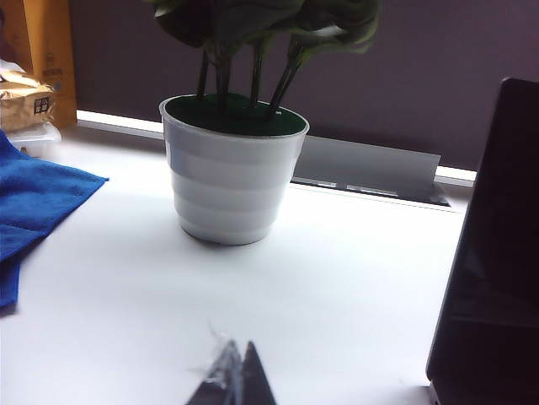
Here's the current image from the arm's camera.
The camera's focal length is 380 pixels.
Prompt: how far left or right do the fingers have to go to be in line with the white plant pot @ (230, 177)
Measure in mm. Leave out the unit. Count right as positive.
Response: -38

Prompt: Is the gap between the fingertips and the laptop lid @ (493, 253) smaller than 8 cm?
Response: no

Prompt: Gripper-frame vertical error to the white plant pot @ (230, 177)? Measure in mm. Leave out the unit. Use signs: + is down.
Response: 77

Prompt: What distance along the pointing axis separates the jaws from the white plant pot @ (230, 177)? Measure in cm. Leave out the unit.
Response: 26.8

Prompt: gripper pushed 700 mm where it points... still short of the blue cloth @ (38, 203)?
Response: no

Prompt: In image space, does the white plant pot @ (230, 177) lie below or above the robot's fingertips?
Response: above

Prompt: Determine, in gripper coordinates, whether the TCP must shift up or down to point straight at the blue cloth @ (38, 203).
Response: down

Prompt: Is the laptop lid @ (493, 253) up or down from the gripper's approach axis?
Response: down

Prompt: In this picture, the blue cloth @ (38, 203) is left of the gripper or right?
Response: left

